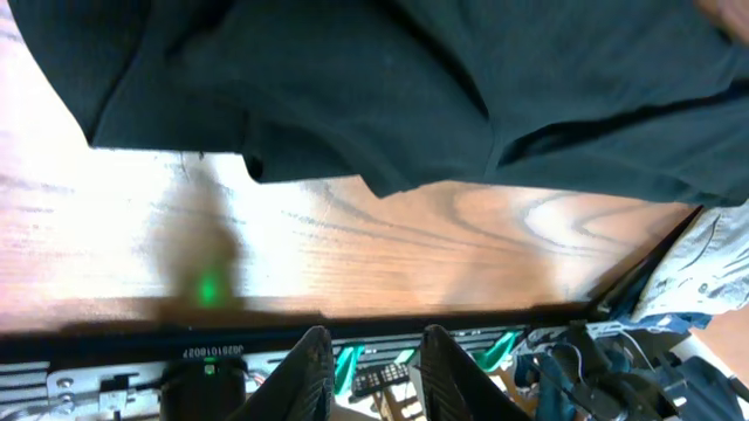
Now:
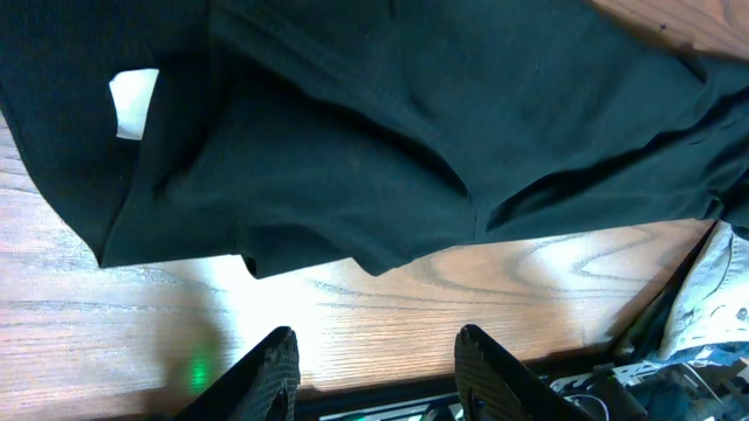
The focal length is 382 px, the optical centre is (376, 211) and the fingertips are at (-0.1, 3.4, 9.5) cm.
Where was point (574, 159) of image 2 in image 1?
[593, 106]
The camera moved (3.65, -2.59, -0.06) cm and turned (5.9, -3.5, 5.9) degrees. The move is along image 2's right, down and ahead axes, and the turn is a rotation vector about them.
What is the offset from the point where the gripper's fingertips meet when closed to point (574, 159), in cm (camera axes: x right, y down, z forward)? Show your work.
Match in image 1: (593, 106)
Lens distortion: small
Corrected for the turn = (593, 106) rotated by (-5.9, 3.5, -5.9) degrees = (609, 121)
Shift in y = 121 - 159 = -38 px
Pixels from centre = 121 - 211 = -90 px
Depth = (focal length × move down - pixels from centre × move ahead) / shift = (382 × (-2.59) - (-90) × (-0.06)) / (-38) = (-989.38 - 5.4) / (-38) = -994.78 / (-38) = 26.2 cm
Right of the camera = (x - centre x) × depth / focal length = (574 - 376) × 26.2 / 382 = 13.6 cm
Down from the camera = (y - centre y) × depth / focal length = (159 - 211) × 26.2 / 382 = -3.6 cm
Offset = (right, down, depth) - fingertips = (13.6, -3.6, 26.2) - (-0.1, 3.4, 9.5) = (13.7, -7.0, 16.7) cm
Between the fingers? no
